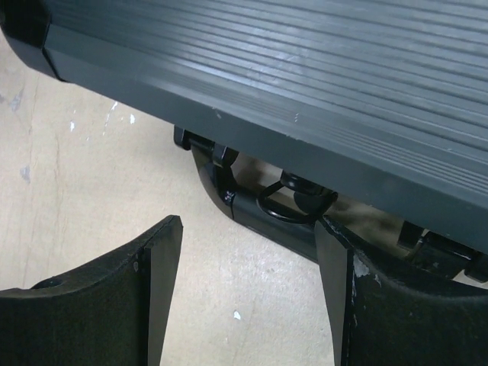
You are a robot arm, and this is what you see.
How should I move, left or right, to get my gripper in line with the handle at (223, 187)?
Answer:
Left, as far as I can tell.
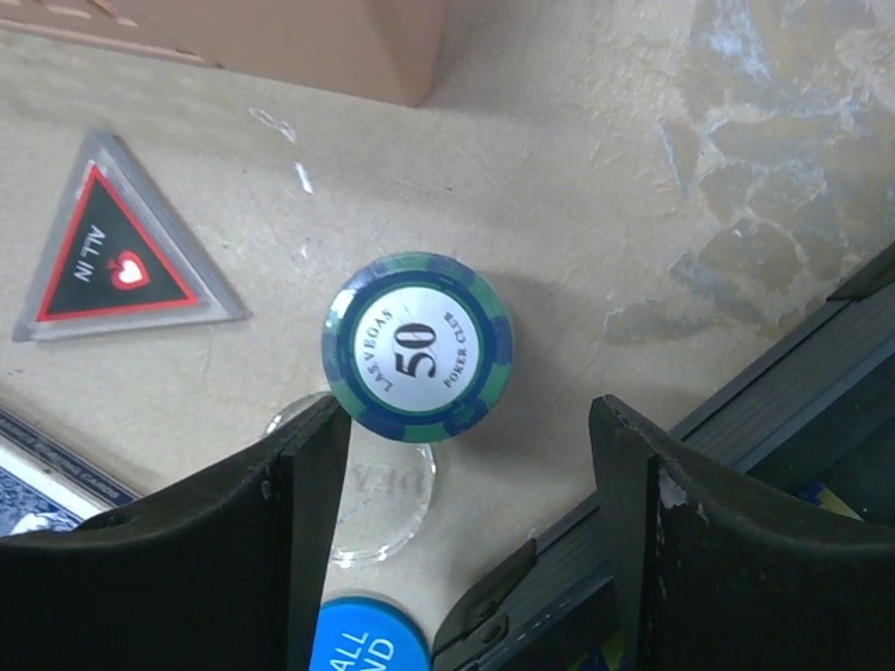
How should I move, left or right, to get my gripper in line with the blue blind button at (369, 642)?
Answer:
Left, as far as I can tell.
